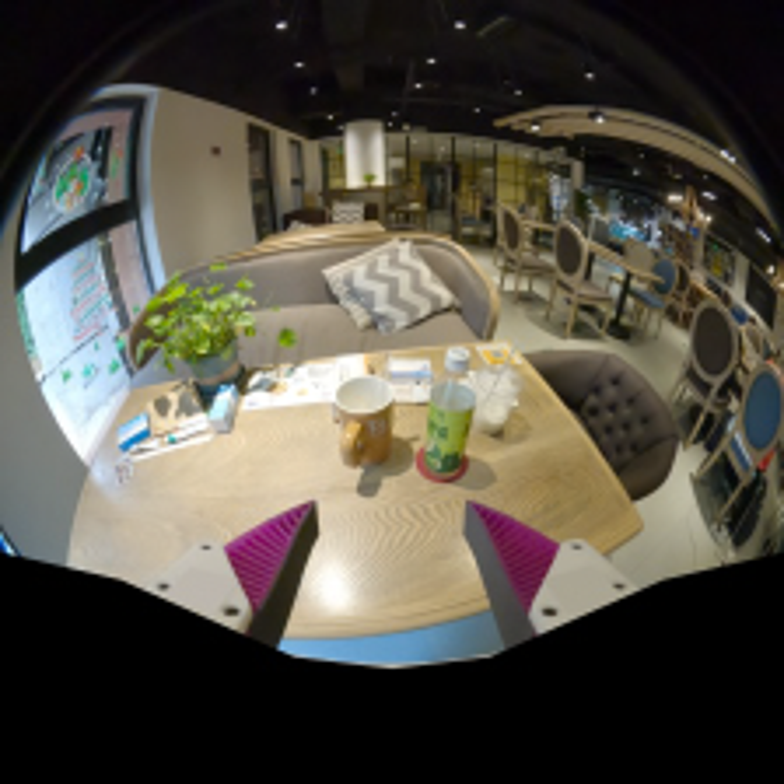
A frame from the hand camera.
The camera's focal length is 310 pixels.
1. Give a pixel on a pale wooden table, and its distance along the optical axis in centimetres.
(211,509), 41 cm
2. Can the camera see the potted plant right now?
Yes.
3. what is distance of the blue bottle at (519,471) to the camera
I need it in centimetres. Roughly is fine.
This image doesn't seem to have a blue bottle in it.
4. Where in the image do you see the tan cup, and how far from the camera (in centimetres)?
(369,425), 43 cm
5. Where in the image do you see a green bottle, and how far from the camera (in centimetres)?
(449,428), 42 cm
